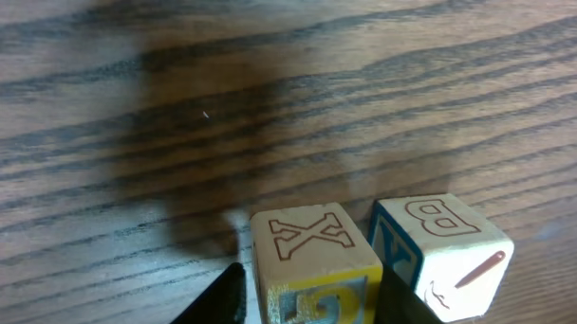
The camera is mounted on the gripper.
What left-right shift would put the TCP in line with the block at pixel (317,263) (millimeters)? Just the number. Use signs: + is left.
-4
